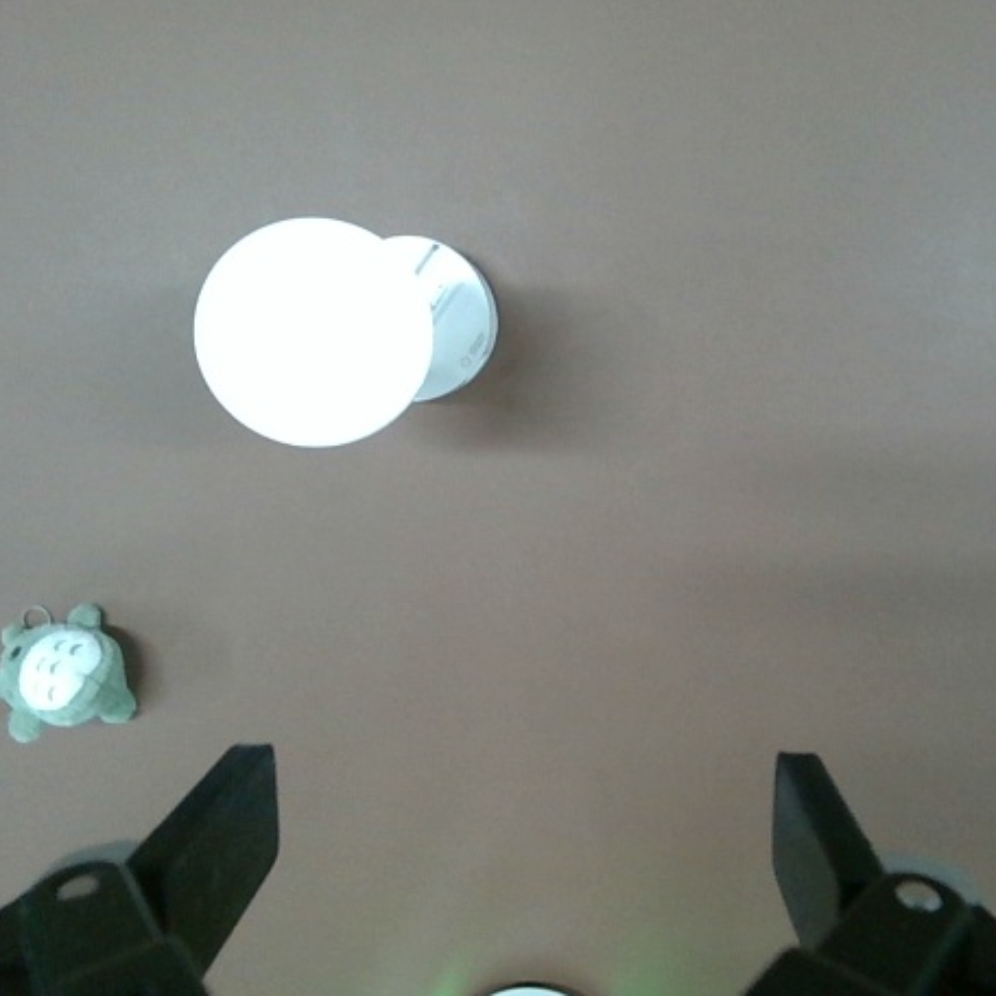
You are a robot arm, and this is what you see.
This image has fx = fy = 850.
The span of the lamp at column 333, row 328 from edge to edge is 10.8 cm.
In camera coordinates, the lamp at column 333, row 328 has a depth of 41.7 cm.
